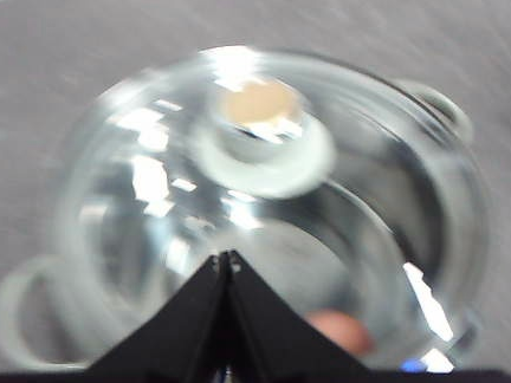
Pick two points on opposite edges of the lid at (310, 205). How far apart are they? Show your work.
Physical span ≈ 23.6 cm
Opposite edges: (57, 192), (482, 214)
Apparent span = √((482 - 57)² + (214 - 192)²) = 426 px
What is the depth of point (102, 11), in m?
0.68
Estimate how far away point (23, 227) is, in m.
0.46
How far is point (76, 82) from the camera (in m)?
0.59
